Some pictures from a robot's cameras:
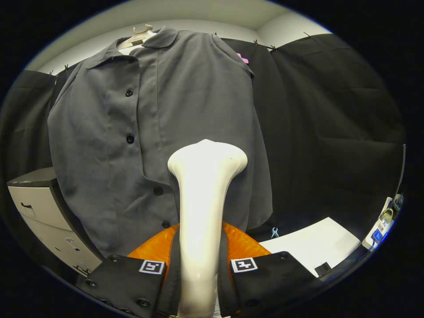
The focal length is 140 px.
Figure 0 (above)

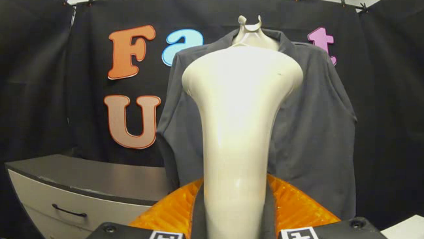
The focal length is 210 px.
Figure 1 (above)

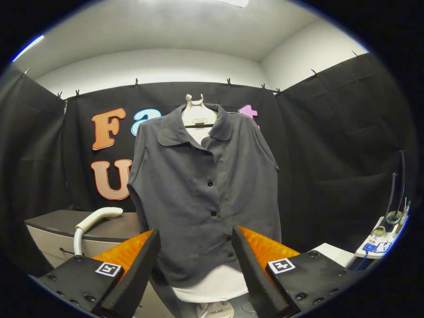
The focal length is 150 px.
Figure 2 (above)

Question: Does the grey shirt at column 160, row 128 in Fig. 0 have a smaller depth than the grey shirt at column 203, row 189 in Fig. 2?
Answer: Yes

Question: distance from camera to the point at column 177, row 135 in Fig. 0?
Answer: 0.235 m

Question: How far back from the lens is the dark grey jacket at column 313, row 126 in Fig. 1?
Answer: 0.448 m

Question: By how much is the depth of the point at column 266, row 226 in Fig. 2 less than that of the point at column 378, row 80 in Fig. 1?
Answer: 0.588 m

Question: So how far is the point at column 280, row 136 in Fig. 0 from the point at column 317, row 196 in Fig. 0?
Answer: 0.572 m

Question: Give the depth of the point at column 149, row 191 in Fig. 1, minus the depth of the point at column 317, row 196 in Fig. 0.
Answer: -0.296 m

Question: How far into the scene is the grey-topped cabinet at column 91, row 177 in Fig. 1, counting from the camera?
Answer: 0.544 m

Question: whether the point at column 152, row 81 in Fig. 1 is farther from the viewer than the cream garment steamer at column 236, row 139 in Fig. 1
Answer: Yes

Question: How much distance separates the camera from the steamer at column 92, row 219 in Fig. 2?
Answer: 0.378 m

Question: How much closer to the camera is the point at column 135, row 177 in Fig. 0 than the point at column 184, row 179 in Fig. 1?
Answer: 0.209 m

